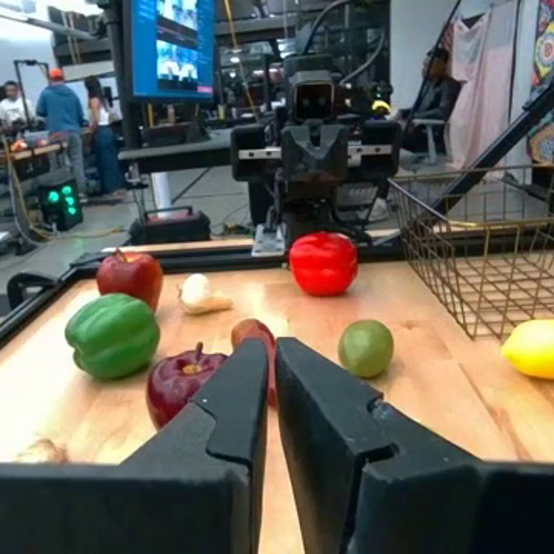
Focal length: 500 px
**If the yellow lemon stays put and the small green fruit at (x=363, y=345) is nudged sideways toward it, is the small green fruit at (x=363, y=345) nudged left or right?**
right

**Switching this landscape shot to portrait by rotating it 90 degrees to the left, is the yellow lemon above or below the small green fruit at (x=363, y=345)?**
above

